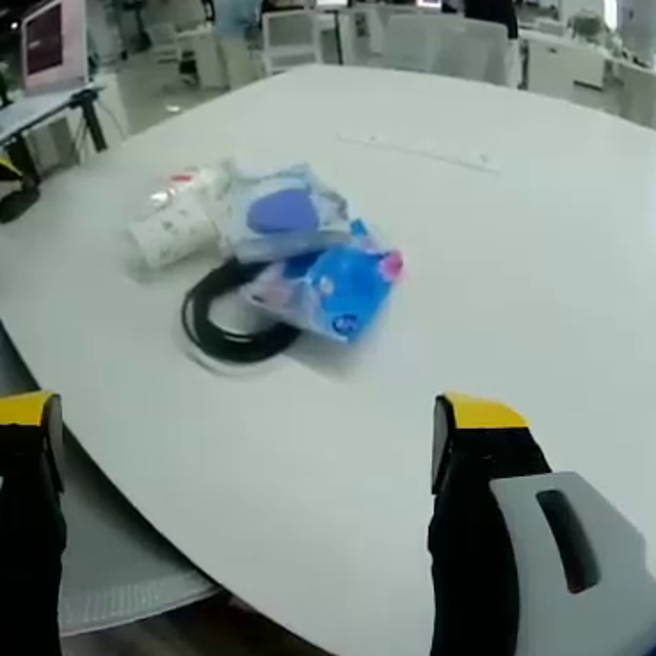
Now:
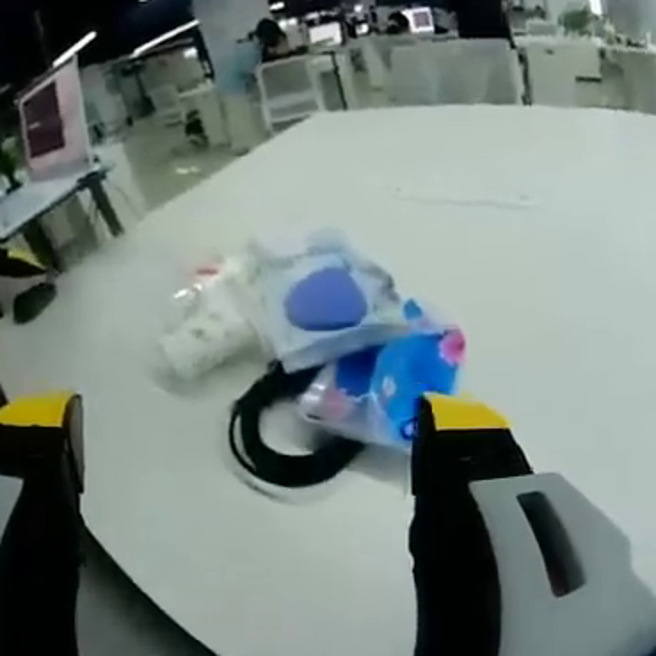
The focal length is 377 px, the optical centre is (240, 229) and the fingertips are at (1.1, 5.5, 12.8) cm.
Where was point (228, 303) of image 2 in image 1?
[197, 205]
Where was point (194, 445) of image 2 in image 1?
[150, 324]
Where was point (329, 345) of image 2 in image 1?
[279, 244]
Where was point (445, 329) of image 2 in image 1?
[386, 251]
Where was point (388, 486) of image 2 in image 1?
[320, 372]
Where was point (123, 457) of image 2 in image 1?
[86, 334]
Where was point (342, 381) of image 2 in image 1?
[287, 274]
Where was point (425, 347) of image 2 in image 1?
[367, 262]
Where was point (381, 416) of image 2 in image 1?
[315, 305]
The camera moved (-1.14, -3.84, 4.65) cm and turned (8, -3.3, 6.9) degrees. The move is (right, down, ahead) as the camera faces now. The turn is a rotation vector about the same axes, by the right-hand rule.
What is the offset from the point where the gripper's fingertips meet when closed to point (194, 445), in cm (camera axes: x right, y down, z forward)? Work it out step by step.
Match in image 1: (150, 324)
Lens distortion: too large to triangulate
Depth: about 27.7 cm
Right of the camera: about -3.8 cm
Down from the camera: about 18.1 cm
Offset = (right, down, depth) - fingertips = (-3.8, 18.1, 27.7) - (1.1, 5.5, 12.8) = (-4.9, 12.6, 14.9) cm
Is that point where the fingertips would close? no
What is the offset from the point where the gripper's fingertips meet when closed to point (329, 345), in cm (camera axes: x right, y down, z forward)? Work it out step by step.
Match in image 1: (279, 244)
Lens distortion: too large to triangulate
Depth: about 26.9 cm
Right of the camera: about 6.7 cm
Down from the camera: about 8.8 cm
Offset = (right, down, depth) - fingertips = (6.7, 8.8, 26.9) - (1.1, 5.5, 12.8) = (5.6, 3.3, 14.1) cm
Is that point where the fingertips would close? no
